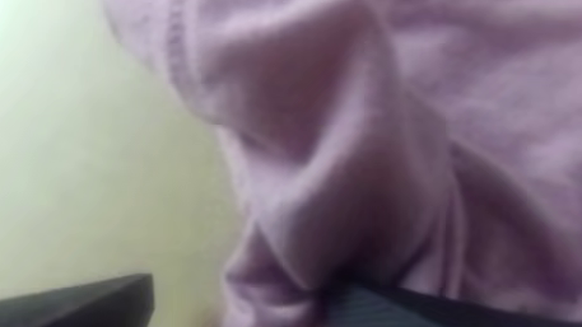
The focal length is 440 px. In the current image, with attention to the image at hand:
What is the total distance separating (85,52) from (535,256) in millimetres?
156

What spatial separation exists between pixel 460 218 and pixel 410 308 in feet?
0.172

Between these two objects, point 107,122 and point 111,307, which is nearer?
point 111,307

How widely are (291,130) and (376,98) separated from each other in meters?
0.019

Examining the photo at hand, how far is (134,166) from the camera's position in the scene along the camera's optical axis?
0.407 feet

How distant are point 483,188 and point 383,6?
62 millimetres

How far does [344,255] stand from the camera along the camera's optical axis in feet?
0.322

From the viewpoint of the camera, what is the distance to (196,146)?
0.124m

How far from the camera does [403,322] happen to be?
68 mm

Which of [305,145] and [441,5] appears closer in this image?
[305,145]

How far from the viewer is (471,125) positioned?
0.122m

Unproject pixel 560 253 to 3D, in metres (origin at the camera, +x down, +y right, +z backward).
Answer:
(0.027, 0.085, -0.115)

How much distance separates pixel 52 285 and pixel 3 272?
0.071 feet

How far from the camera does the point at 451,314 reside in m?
0.063

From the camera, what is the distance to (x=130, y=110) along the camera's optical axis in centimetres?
12.7

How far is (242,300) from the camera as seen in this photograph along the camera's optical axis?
0.349 feet

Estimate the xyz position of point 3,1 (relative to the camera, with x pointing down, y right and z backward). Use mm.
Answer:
(-65, -111, -136)

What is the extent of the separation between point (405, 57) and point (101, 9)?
3.96 inches

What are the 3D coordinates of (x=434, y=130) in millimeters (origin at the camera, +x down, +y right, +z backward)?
(-9, 37, -109)

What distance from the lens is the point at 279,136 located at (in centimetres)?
9.1

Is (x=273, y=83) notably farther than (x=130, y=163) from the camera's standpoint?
No
